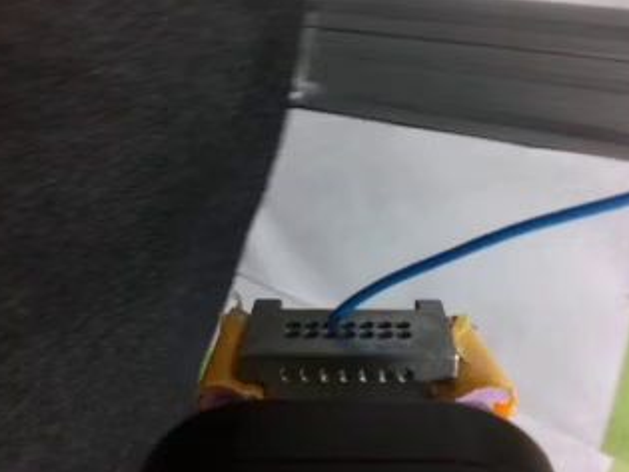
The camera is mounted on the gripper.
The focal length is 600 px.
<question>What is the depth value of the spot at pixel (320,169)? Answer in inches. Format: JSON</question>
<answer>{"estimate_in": 19.4}</answer>
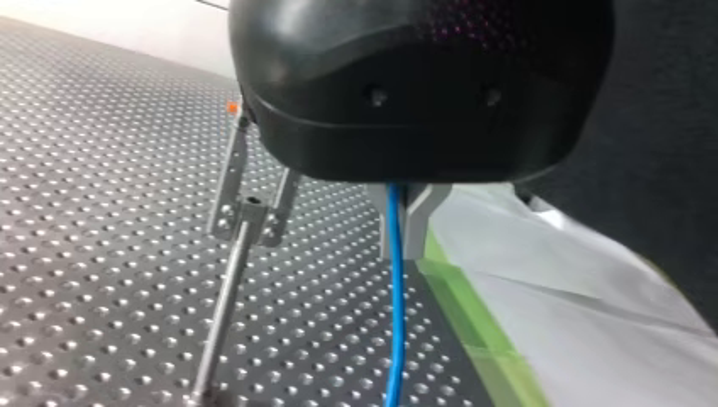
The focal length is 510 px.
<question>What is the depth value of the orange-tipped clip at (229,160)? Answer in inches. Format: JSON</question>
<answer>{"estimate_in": 8.1}</answer>
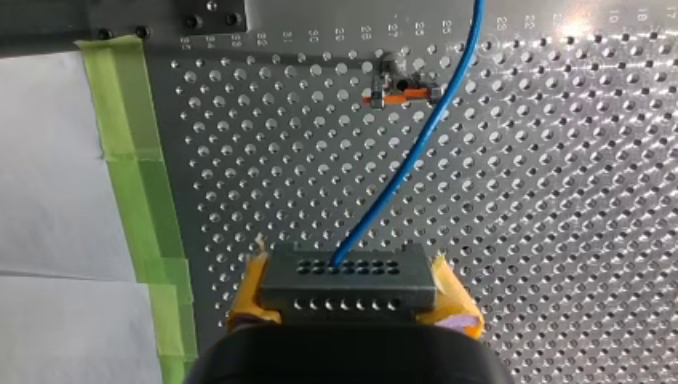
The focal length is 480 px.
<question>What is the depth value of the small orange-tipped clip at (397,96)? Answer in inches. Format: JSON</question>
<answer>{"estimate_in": 8.7}</answer>
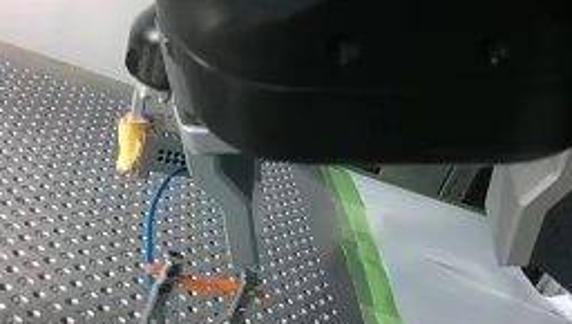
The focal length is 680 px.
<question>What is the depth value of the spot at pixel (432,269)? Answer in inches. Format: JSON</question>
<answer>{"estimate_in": 28.3}</answer>
